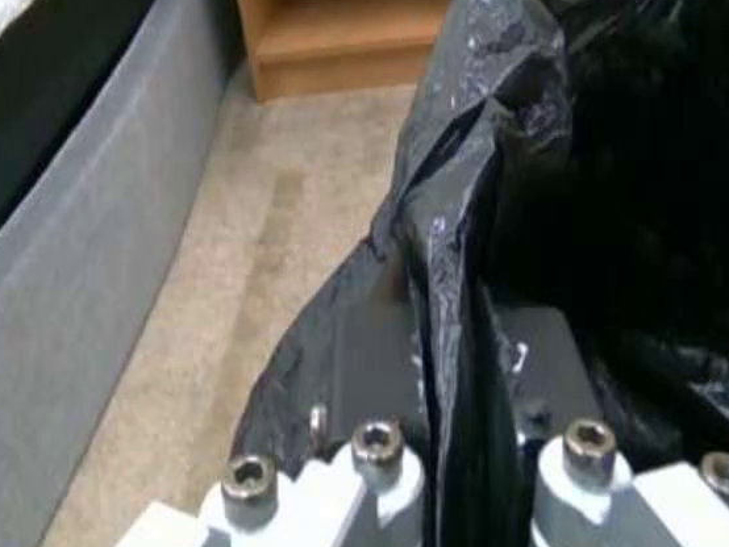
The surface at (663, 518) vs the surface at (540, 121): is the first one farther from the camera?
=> no
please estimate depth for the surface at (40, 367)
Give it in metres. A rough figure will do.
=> The camera is 0.62 meters from the surface at (40, 367).
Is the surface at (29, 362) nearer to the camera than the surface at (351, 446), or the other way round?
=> Looks like the surface at (351, 446).
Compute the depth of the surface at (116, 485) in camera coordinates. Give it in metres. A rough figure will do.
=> The camera is 0.66 meters from the surface at (116, 485).
